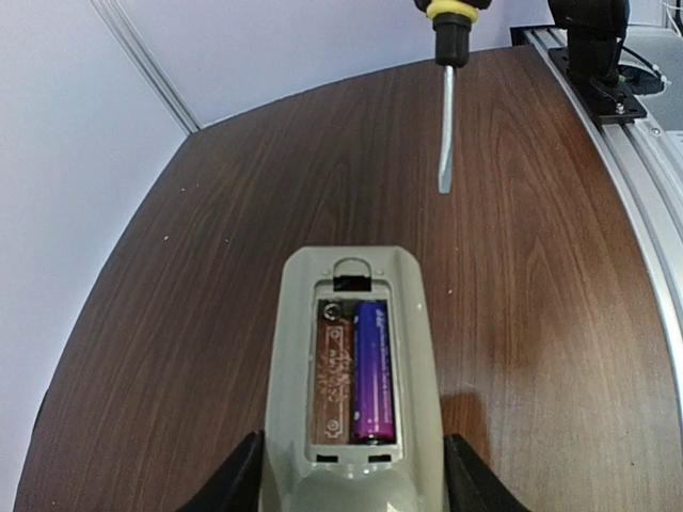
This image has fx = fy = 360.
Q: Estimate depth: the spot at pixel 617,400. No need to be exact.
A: 17 cm
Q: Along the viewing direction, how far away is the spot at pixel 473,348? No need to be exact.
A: 23 cm
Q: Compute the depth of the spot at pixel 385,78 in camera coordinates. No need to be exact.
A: 52 cm
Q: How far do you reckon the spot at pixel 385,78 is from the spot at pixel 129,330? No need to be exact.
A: 52 cm
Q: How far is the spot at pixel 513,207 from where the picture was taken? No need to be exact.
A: 28 cm
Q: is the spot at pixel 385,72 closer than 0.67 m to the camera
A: yes
